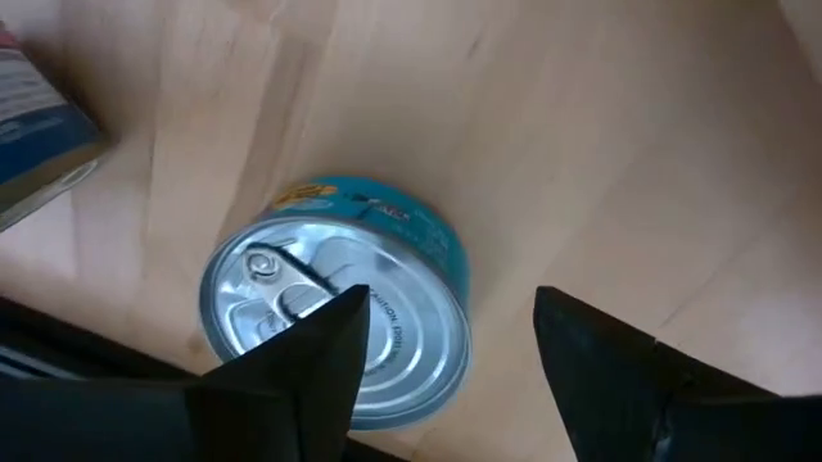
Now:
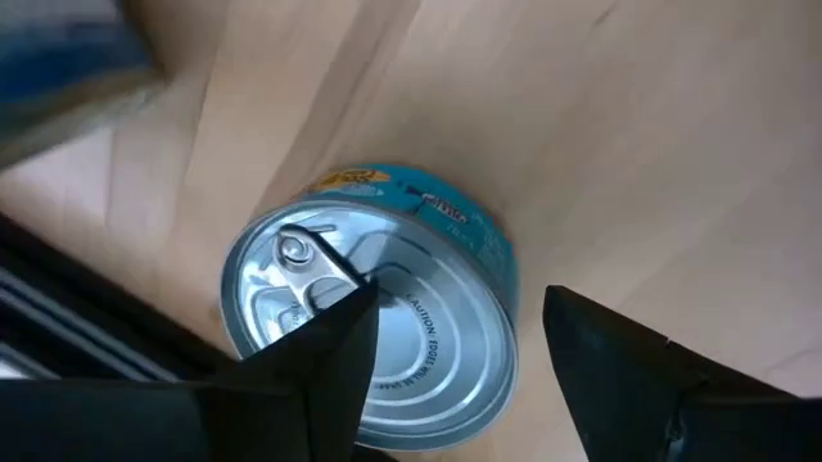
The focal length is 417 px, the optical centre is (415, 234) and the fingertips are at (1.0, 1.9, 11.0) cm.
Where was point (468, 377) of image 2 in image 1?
[431, 358]
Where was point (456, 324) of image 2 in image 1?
[415, 311]
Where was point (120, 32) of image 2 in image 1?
[68, 114]
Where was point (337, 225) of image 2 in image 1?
[297, 237]
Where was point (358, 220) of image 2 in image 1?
[315, 230]
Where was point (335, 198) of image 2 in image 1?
[292, 214]
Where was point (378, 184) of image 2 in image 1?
[327, 196]
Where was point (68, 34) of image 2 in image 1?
[21, 126]
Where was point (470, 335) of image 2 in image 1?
[429, 319]
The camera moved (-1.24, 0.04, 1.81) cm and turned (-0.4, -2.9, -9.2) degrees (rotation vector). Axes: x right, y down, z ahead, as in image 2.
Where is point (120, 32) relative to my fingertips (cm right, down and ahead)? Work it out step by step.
Same point in image 1: (68, 114)
Lens distortion: small
With the camera's turn undone = (68, 114) rotated by (0.4, 2.9, 9.2) degrees = (124, 65)
Parallax in y = 65 − 32 = 33 px
Pixels from centre = 65 − 234 = -169 px
Depth = (focal length × move down − pixels from centre × move ahead) / parallax = (417 × 0.04 − (-169) × 1.81) / 33 = (16.68 − (-305.89)) / 33 = 322.57 / 33 = 9.8 cm
Right of the camera = (x − centre x) × depth / focal length = (120 − 415) × 9.8 / 417 = -6.9 cm
Down from the camera = (y − centre y) × depth / focal length = (32 − 234) × 9.8 / 417 = -4.7 cm
Offset = (right, down, depth) − fingertips = (-6.9, -4.7, 9.8) − (1.0, 1.9, 11.0) = (-7.9, -6.6, -1.2) cm
Would the fingertips close on that exact spot? no
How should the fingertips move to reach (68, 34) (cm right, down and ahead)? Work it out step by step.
Same point in image 1: (21, 126)
Lens distortion: small
With the camera's turn undone = (21, 126) rotated by (0.4, 2.9, 9.2) degrees = (79, 70)
Parallax in y = 70 − 34 = 36 px
Pixels from centre = 70 − 234 = -164 px
Depth = (focal length × move down − pixels from centre × move ahead) / parallax = (417 × 0.04 − (-164) × 1.81) / 36 = (16.68 − (-296.84)) / 36 = 313.52 / 36 = 8.7 cm
Right of the camera = (x − centre x) × depth / focal length = (68 − 415) × 8.7 / 417 = -7.2 cm
Down from the camera = (y − centre y) × depth / focal length = (34 − 234) × 8.7 / 417 = -4.2 cm
Offset = (right, down, depth) − fingertips = (-7.2, -4.2, 8.7) − (1.0, 1.9, 11.0) = (-8.2, -6.1, -2.3) cm
Would the fingertips close on that exact spot? no
